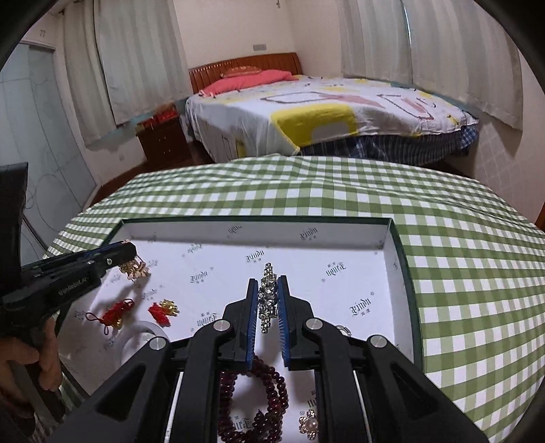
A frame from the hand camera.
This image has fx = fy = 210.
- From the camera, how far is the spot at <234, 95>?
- ~123.7 cm
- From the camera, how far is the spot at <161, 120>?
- ~163.3 cm
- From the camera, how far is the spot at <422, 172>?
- ~30.9 cm
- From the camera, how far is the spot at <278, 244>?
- ~20.7 cm
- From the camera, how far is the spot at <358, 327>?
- ~13.4 cm
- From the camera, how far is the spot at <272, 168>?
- ~35.2 cm
